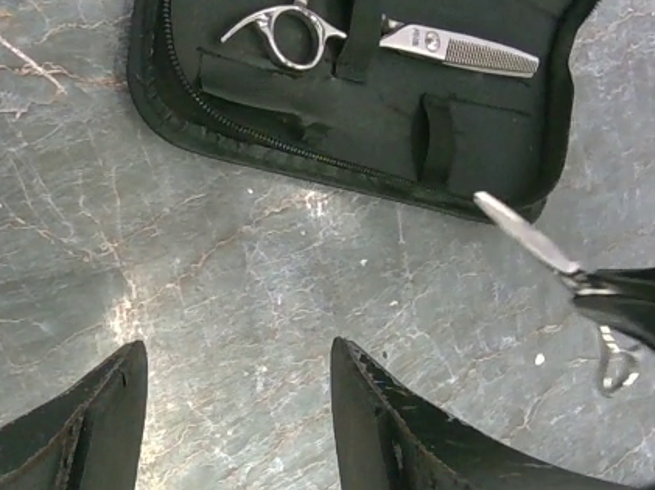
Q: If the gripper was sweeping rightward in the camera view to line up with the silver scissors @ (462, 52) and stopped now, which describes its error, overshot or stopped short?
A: stopped short
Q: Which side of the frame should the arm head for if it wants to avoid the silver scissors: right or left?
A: left
